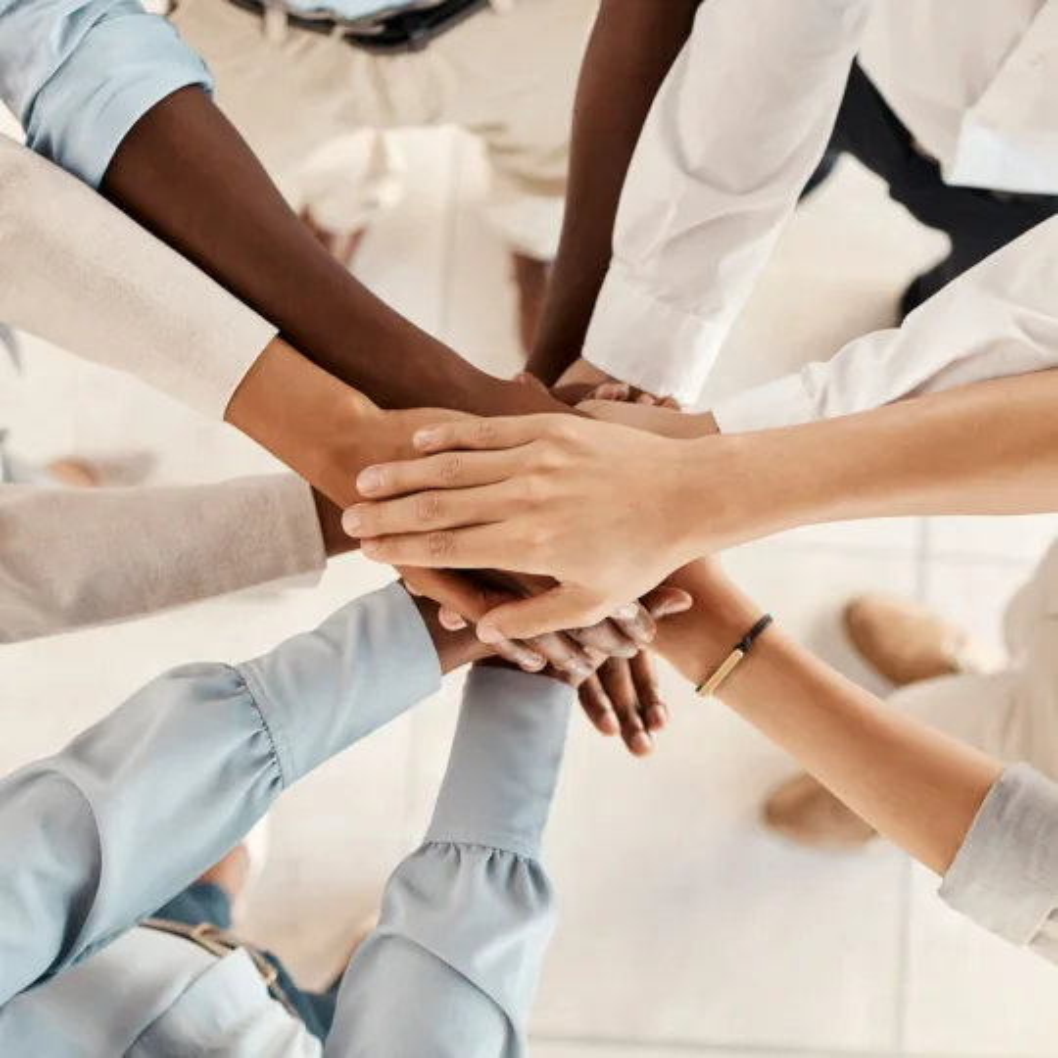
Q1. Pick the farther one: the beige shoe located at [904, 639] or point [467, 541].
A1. the beige shoe located at [904, 639]

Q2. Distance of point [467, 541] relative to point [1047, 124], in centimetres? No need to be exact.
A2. 57cm

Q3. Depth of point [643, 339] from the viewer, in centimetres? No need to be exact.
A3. 153cm

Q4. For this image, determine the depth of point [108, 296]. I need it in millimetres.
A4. 1358mm

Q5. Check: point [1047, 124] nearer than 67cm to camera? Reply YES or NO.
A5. NO

